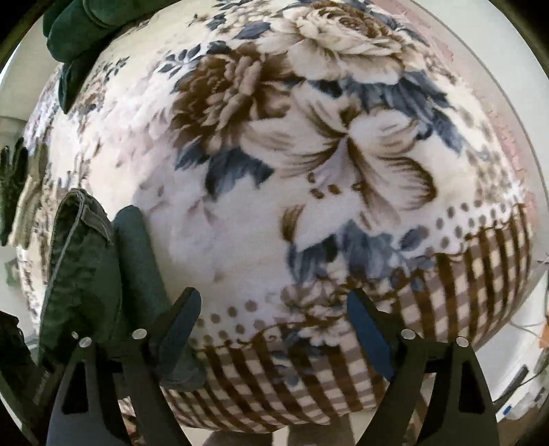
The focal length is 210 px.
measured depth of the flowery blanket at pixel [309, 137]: 208 millimetres
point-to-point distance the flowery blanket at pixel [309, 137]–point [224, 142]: 99 millimetres
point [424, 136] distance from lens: 178 millimetres
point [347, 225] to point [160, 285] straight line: 232 millimetres
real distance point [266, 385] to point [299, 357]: 66 millimetres
